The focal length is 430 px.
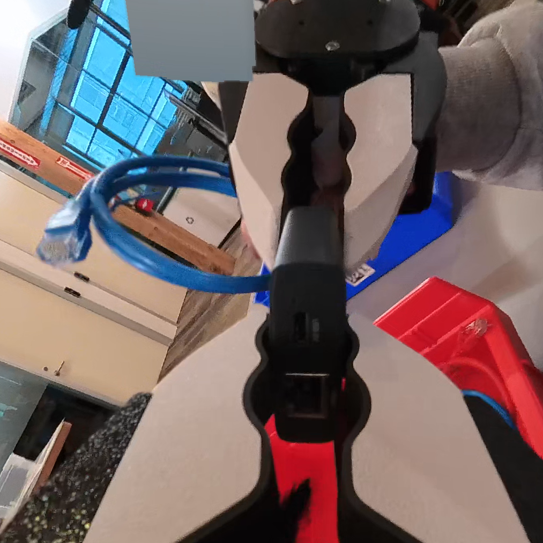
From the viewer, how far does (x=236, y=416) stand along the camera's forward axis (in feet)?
0.278

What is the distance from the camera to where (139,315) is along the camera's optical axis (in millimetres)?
4898

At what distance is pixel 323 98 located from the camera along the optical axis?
215 millimetres

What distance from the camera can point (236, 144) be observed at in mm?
179

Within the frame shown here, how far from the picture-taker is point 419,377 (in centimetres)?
9.5

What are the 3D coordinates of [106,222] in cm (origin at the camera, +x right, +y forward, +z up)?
(-5.4, 15.5, 1.4)

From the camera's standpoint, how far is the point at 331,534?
38.4cm

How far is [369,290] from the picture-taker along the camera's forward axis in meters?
0.585

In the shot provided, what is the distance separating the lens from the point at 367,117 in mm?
179

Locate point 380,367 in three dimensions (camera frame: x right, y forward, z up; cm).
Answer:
(2.7, 9.9, -2.4)

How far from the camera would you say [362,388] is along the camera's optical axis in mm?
92
